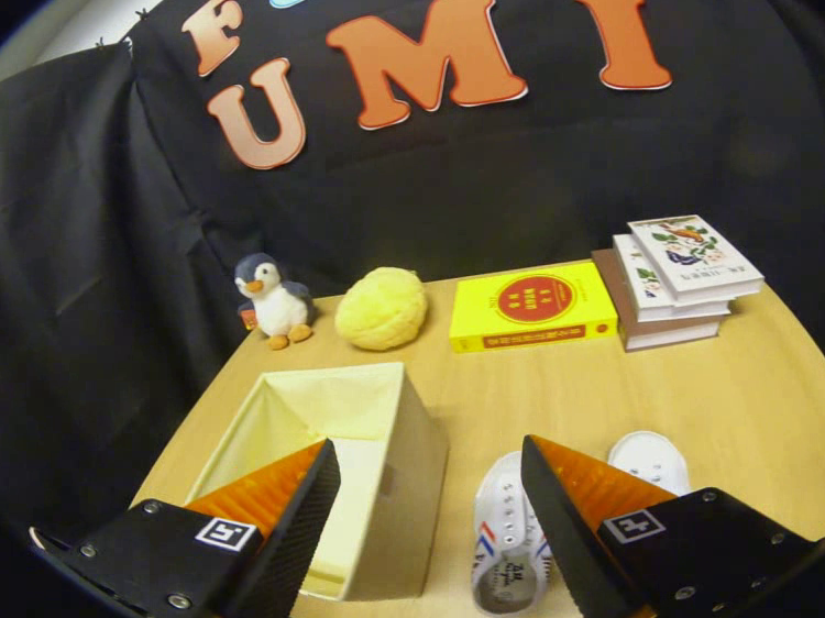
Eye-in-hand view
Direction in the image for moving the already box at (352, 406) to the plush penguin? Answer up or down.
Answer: up
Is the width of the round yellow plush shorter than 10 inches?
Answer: yes
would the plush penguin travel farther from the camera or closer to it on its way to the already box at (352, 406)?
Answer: closer
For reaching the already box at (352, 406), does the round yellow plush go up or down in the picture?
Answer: down
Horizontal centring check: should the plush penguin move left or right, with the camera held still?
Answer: right
